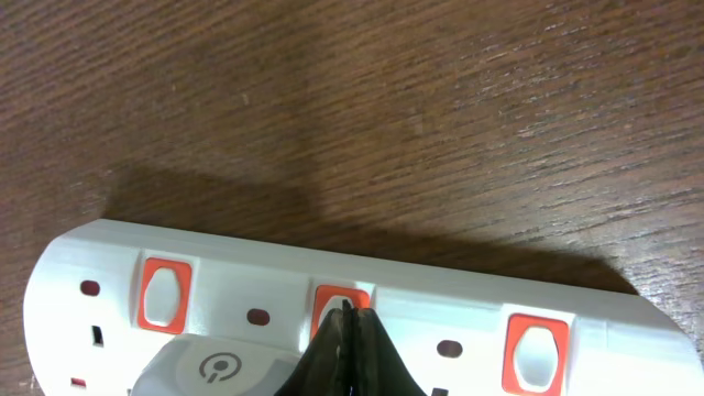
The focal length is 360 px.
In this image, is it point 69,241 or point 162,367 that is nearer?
point 162,367

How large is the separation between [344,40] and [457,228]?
2.64 inches

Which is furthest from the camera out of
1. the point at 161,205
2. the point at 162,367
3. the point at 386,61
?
the point at 161,205

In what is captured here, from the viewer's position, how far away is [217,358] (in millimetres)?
86

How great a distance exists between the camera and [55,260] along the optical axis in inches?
4.43

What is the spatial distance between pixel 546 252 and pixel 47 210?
0.18m

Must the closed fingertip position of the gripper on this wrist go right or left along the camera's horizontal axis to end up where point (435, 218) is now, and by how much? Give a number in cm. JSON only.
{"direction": "right", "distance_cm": 2.8}

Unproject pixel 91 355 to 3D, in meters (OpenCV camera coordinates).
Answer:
(-0.085, 0.053, 0.117)

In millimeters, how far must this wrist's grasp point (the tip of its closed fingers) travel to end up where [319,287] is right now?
14

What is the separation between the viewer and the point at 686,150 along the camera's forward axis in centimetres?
9.8

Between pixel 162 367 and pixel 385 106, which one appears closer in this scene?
pixel 162 367

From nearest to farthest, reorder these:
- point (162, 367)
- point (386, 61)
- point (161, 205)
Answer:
point (162, 367) < point (386, 61) < point (161, 205)

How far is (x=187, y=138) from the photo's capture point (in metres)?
0.12

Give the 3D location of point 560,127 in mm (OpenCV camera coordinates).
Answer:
(60, -20, 101)

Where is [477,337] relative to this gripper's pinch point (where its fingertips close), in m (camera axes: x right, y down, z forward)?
(0.036, 0.004, 0.003)

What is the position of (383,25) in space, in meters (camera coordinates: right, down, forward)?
(0.010, -0.049, 0.101)

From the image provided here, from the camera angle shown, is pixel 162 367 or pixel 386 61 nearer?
pixel 162 367

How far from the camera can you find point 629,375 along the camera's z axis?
94 mm

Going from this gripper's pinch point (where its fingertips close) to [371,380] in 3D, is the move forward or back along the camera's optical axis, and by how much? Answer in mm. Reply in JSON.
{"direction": "back", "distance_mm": 36}

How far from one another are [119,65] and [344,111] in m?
0.08

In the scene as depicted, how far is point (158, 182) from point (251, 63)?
5.4 cm

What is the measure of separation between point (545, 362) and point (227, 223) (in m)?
0.11

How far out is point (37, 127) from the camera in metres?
0.13

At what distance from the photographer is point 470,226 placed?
0.373ft

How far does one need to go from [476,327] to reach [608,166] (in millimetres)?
60

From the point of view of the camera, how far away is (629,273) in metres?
0.11

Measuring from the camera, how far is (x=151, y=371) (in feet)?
0.27
